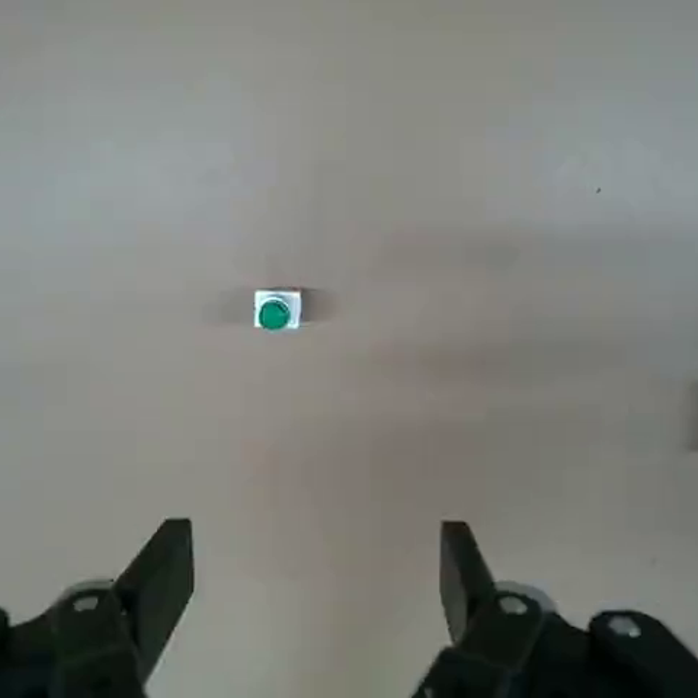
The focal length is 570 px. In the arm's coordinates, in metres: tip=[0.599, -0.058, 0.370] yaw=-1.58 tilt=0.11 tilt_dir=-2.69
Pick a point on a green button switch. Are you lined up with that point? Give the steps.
Green button switch: pixel (274, 313)
Spot straight below the gripper: (326, 324)
Error right in the picture ≈ -0.040 m
Error up in the picture ≈ 0.021 m
Picture right, in the arm's axes = (cos(yaw), sin(yaw)) = (cos(-1.58), sin(-1.58)) = (-0.009, -1.000)
Picture up, in the arm's axes = (-sin(yaw), cos(yaw)) = (1.000, -0.009)
Move = error right × picture right + error up × picture up = -0.040 × (-0.009, -1.000) + 0.021 × (1.000, -0.009) = (0.021, 0.040) m
Goal = tip + move = (0.599, -0.058) + (0.021, 0.040) = (0.620, -0.018) m
Distance to move = √(0.021² + 0.040²) = 0.045 m
Lined up (within 0.02 m)? 0.045 ≥ 0.02, so no
